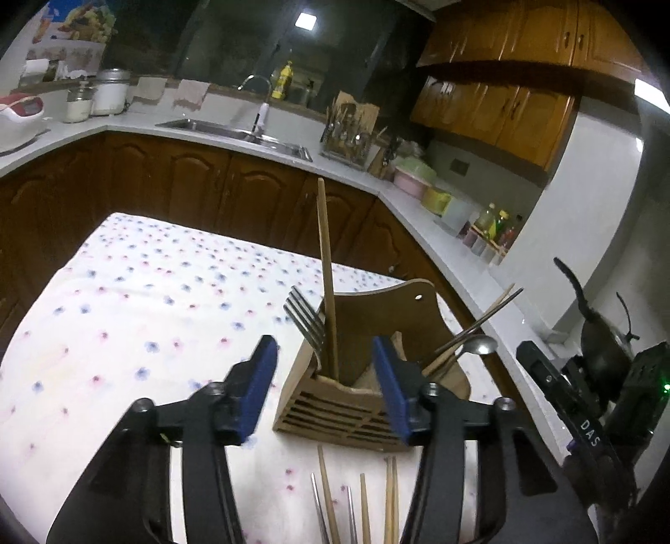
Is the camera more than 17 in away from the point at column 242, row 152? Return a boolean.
True
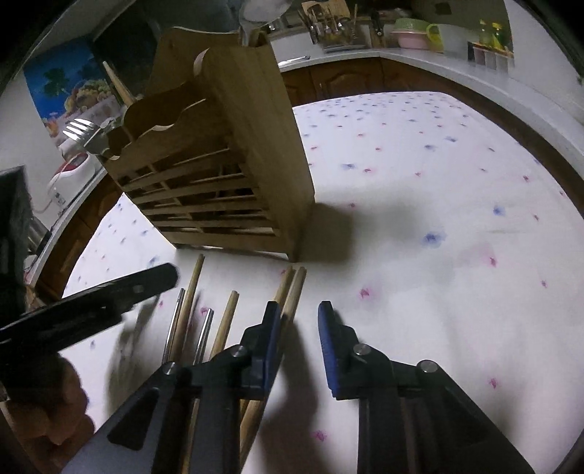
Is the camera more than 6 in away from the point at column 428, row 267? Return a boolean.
False
